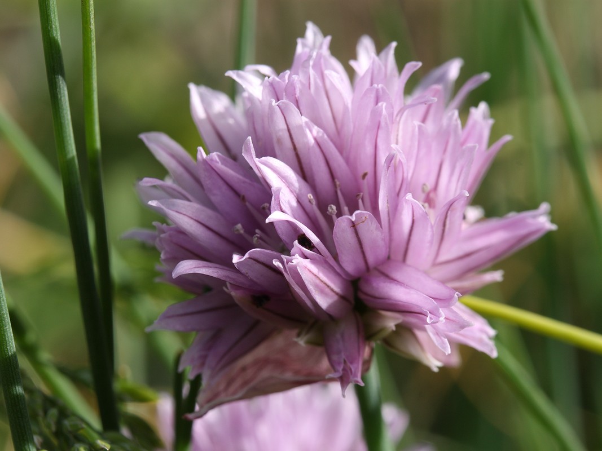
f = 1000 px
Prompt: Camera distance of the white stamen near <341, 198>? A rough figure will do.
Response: Roughly 8 centimeters.

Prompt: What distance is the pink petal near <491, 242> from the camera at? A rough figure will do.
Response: Roughly 8 centimeters.

